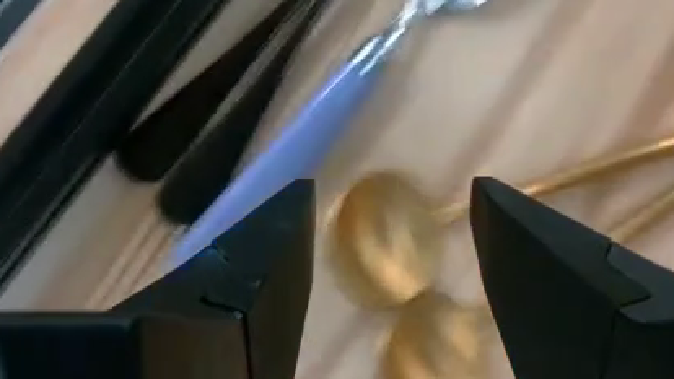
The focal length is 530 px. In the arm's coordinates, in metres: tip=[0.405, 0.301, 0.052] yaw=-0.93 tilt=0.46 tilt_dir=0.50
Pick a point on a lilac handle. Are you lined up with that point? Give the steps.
Lilac handle: at (290, 158)
Spot straight below the gripper: (373, 192)
Error right in the image ~ -0.024 m
Error up in the image ~ 0.011 m
Image right, in the arm's axes = (cos(yaw), sin(yaw)) = (cos(-0.93), sin(-0.93)) = (0.598, -0.802)
Image up, in the arm's axes = (-sin(yaw), cos(yaw)) = (0.802, 0.598)
Move = error right * image right + error up * image up = -0.024 * (0.598, -0.802) + 0.011 * (0.802, 0.598) = (-0.006, 0.026) m
New position = tip + move = (0.405, 0.301) + (-0.006, 0.026) = (0.399, 0.327) m
Distance to move = sqrt((-0.006)**2 + 0.026**2) = 0.027 m
Lined up (within 0.02 m)? 0.027 >= 0.02, so no
